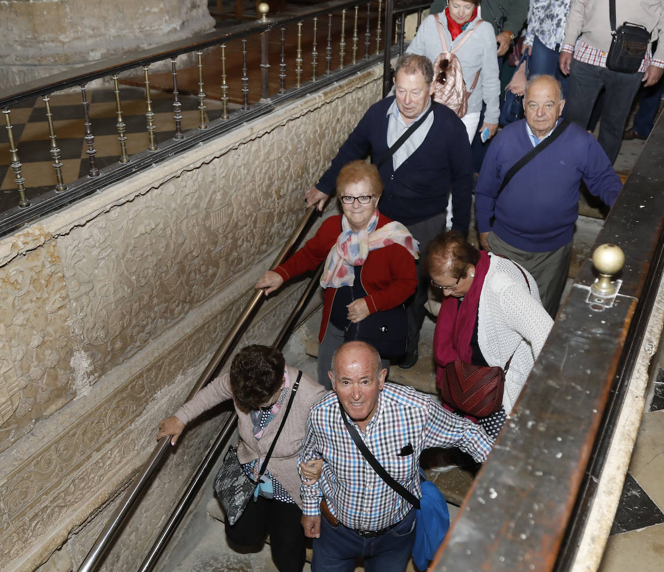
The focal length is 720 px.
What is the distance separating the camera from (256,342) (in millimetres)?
4721

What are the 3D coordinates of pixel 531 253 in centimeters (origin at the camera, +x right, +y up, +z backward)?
(92, 15, -331)

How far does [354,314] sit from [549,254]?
966 millimetres

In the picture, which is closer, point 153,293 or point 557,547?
point 557,547

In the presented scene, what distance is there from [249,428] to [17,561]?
1227 mm

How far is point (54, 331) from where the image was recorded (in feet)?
9.74

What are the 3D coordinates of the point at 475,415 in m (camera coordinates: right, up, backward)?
(0.54, -0.49, -2.71)

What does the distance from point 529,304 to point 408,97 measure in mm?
1264

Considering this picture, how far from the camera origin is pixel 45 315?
2895 millimetres

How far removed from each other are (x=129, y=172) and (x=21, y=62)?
2.58 m

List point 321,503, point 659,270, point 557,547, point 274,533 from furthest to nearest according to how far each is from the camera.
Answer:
1. point 274,533
2. point 321,503
3. point 659,270
4. point 557,547

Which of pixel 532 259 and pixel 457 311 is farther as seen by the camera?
pixel 532 259

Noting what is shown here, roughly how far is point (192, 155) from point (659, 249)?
7.16 feet

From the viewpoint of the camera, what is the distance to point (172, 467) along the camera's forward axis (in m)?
4.04

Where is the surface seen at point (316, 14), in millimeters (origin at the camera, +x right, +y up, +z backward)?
(-87, 1553, -4101)

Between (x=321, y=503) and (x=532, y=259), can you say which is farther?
(x=532, y=259)

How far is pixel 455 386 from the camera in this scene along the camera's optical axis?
8.83 feet

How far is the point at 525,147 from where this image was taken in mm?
3119

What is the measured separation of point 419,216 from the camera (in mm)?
3589

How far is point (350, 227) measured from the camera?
3211mm

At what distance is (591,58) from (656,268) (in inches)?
91.6

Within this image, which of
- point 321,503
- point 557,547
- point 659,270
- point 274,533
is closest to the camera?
point 557,547

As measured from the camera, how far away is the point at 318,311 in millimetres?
5155
